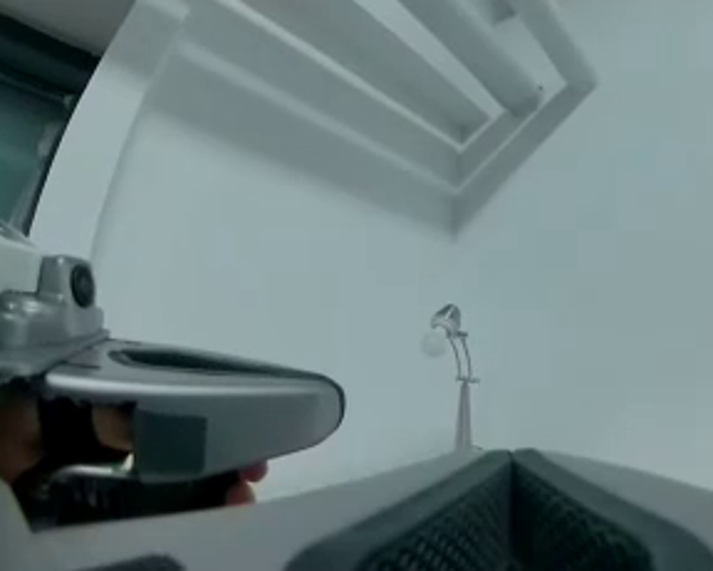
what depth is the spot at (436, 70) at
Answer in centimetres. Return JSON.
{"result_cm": 106.0}
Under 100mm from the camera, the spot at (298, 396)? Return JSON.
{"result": false}
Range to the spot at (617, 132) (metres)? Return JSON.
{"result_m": 0.783}
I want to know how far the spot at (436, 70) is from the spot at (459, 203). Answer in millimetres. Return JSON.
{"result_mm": 451}
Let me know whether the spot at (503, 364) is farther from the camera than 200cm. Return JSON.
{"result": false}
